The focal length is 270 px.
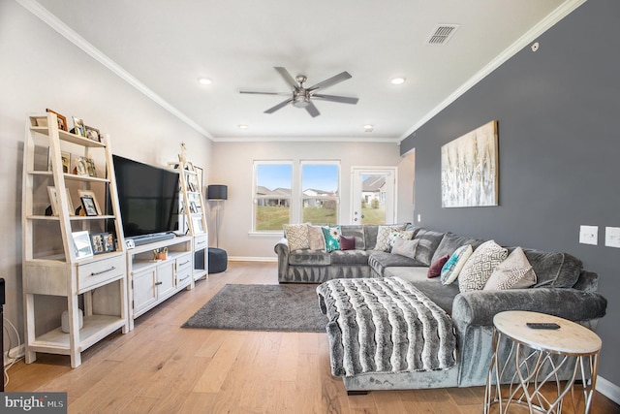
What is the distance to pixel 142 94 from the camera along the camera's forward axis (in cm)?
344

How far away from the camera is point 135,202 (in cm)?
299

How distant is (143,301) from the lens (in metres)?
2.76

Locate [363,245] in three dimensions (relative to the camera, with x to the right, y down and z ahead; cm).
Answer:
(92, 66, 461)

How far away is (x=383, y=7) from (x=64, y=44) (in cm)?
270

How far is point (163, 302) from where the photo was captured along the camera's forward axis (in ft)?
10.7

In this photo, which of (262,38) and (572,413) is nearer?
(572,413)

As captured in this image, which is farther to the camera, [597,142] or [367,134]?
[367,134]

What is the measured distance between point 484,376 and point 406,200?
14.5ft

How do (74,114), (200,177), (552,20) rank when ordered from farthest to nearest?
(200,177) → (74,114) → (552,20)

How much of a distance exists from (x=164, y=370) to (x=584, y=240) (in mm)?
3057

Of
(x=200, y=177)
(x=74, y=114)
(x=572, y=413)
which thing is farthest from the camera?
(x=200, y=177)

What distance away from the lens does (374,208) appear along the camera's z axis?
5.90 meters

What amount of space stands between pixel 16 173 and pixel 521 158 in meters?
4.10

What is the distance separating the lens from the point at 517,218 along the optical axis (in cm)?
245

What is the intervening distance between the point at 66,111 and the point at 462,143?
4.13m

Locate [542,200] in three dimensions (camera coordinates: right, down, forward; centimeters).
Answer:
(188, -5, 218)

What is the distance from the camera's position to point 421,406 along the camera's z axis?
1611 millimetres

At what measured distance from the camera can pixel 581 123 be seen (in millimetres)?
1870

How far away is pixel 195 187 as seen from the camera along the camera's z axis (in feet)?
14.0

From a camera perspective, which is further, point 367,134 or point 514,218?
point 367,134

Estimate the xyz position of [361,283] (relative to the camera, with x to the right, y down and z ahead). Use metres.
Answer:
(0.46, 0.68, 2.40)

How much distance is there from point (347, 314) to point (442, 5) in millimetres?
2307
